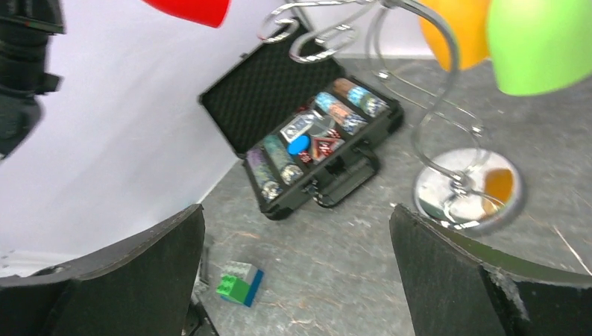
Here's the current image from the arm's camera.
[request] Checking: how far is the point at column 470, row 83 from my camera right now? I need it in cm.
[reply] 59.6
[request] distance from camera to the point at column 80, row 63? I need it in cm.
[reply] 71.4
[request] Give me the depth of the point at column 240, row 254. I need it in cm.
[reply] 64.9
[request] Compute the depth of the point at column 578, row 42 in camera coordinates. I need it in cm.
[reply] 26.1
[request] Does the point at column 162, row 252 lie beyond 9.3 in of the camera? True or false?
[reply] False
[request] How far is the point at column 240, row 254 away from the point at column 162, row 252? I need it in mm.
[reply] 569
